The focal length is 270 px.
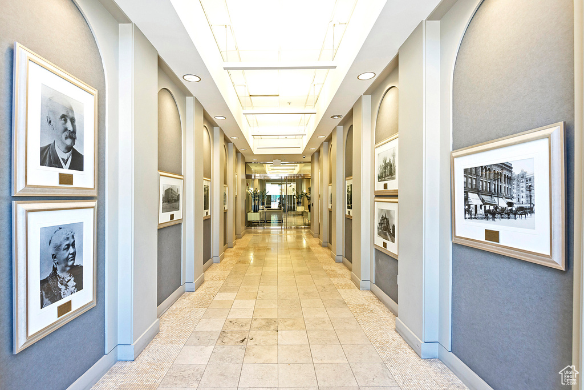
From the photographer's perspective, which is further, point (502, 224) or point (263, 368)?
point (263, 368)

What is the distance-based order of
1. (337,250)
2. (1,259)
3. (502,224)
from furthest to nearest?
(337,250)
(502,224)
(1,259)

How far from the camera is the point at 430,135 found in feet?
9.30

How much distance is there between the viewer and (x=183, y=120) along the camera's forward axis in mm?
4855

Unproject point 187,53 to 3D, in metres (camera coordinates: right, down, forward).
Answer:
(-1.27, -1.73, 3.34)

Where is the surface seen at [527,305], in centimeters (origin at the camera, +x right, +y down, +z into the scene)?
(160, 75, 186)

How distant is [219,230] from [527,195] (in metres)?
6.52

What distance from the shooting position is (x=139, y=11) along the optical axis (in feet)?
8.42

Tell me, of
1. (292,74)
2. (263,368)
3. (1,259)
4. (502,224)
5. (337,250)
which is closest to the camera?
(1,259)

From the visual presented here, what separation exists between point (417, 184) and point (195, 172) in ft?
12.6

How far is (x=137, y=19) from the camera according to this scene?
2699 mm

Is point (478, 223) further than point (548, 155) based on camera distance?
Yes

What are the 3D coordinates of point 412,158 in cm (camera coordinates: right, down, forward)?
(135, -41, 308)

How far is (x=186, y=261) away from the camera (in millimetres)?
5000

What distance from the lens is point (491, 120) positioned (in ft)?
7.16

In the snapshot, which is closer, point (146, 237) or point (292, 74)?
point (146, 237)

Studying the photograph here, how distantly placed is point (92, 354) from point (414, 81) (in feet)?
13.8

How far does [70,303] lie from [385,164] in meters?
4.03

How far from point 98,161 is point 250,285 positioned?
3.67 meters

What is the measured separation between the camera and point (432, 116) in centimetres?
284

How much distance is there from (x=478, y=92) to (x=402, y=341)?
2.77m

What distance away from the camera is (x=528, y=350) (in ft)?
6.07

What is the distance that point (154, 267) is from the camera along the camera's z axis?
3.34 meters
